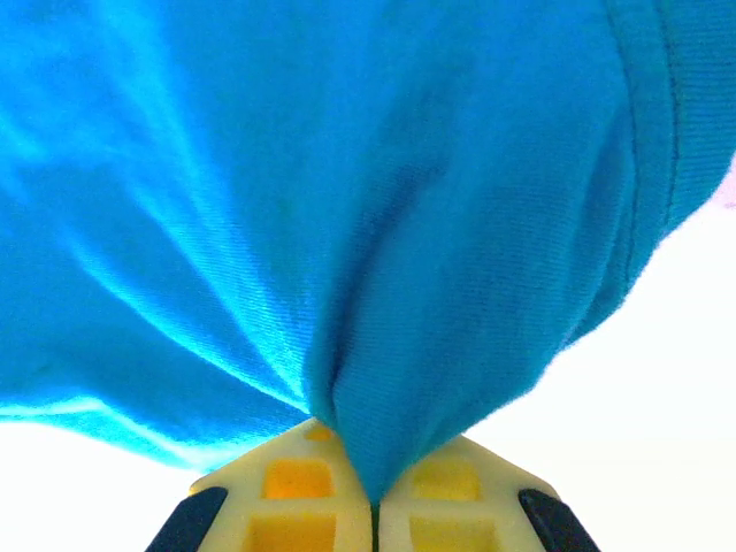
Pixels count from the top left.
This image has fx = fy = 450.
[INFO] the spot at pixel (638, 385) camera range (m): 0.14
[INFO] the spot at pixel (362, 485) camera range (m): 0.06
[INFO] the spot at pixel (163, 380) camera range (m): 0.15
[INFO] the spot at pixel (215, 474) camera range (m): 0.07
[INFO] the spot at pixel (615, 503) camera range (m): 0.15
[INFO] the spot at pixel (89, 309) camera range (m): 0.15
